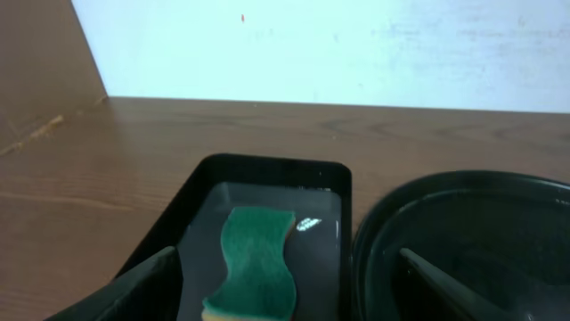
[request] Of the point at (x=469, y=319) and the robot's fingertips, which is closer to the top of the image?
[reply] The robot's fingertips are closer to the top edge than the point at (x=469, y=319).
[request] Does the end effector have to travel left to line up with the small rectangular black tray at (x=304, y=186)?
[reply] nope
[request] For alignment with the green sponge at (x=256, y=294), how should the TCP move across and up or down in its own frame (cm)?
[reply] Aligning the claw with the green sponge at (x=256, y=294) in the gripper's frame takes 2 cm to the left and 12 cm down.
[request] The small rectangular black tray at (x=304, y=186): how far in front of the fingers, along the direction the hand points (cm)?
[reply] Close to 25 cm.
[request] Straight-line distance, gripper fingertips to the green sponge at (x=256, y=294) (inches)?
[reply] Looks like 6 in.
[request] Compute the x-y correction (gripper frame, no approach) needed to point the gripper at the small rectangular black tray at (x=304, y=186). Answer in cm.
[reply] You'd move 2 cm to the right and 12 cm down.
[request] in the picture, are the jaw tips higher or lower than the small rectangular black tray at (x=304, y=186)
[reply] In the picture, the jaw tips appear lower than the small rectangular black tray at (x=304, y=186).
